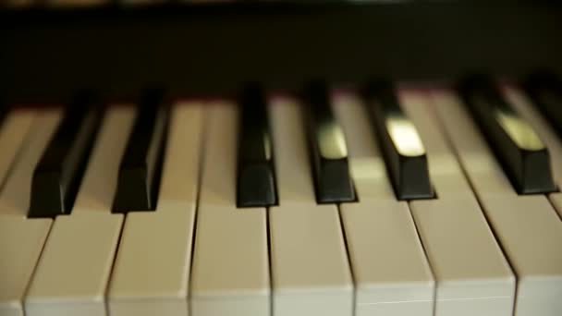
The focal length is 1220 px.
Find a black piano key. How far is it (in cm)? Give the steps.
Pixel: (255, 151)
Edge pixels: (252, 83), (257, 206)
Size in pixels = sqrt((257 - 252)^2 + (206 - 83)^2) = 123 px
True size ≈ 4.7 cm
Depth = focal length * true size / size in pixels = 1220 * 4.7 / 123 = 46.6 cm
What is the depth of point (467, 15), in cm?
50.9
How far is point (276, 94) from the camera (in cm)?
52.6
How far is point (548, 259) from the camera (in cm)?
41.8
